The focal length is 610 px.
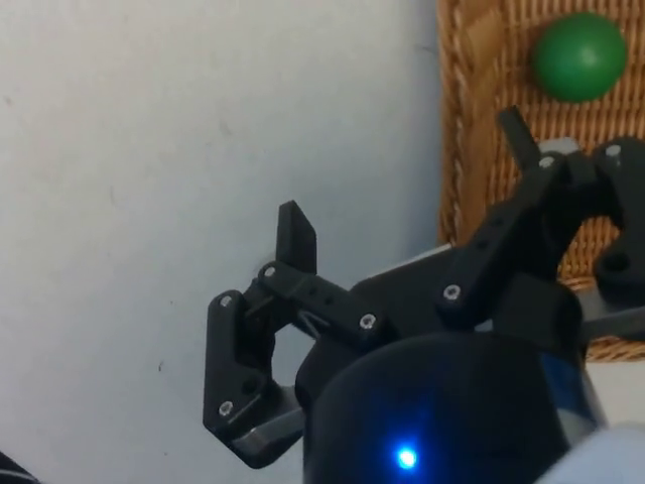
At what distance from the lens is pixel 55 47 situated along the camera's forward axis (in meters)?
0.355

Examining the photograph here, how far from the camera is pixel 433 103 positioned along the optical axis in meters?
0.363

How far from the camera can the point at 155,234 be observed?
0.436 meters

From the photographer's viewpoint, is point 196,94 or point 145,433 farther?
point 145,433

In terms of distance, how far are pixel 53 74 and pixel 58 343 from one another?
0.241 m

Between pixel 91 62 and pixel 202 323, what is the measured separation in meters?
0.215

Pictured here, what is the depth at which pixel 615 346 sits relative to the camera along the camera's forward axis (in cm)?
40.3

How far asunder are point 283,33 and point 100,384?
0.358m

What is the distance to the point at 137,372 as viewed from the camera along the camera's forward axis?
1.742 ft

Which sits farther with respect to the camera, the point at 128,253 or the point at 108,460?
the point at 108,460

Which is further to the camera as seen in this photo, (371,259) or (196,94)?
(371,259)

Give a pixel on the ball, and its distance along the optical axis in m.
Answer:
[578,56], 0.303 m

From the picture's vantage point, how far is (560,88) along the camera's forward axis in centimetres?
31.7

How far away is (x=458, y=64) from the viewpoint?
0.289 metres

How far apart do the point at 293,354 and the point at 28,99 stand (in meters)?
0.268

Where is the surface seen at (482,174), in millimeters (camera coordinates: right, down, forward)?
(92, -45, 358)

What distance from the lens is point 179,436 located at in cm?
58.5

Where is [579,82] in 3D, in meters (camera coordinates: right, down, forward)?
(0.128, -0.086, 0.310)
